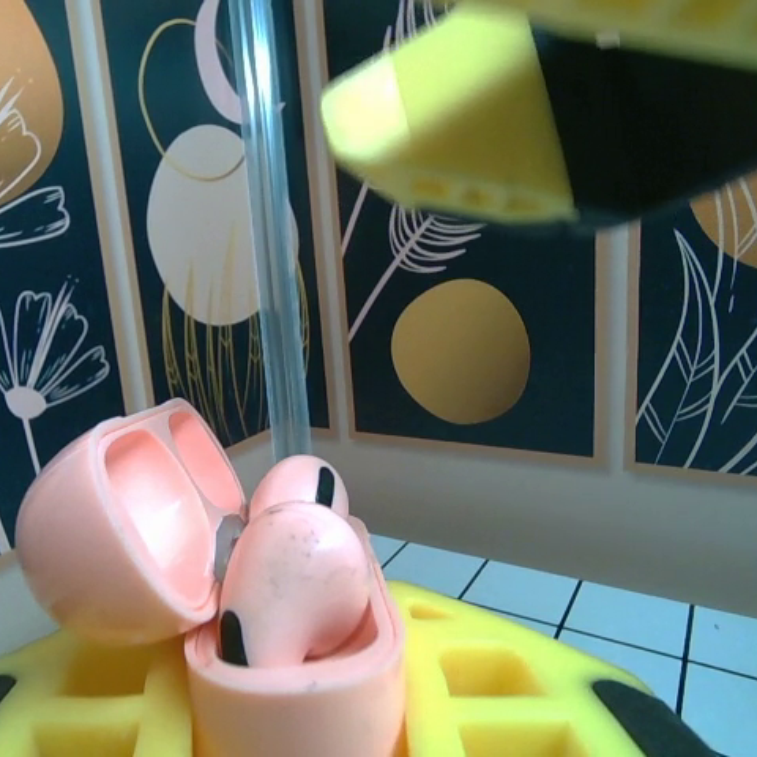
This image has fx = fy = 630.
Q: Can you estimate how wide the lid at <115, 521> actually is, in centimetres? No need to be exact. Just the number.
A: 2
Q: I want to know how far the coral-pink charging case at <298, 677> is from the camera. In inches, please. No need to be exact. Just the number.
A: 2
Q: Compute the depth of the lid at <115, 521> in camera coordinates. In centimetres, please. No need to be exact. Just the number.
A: 6
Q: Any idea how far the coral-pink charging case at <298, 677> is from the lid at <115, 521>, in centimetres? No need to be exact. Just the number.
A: 2
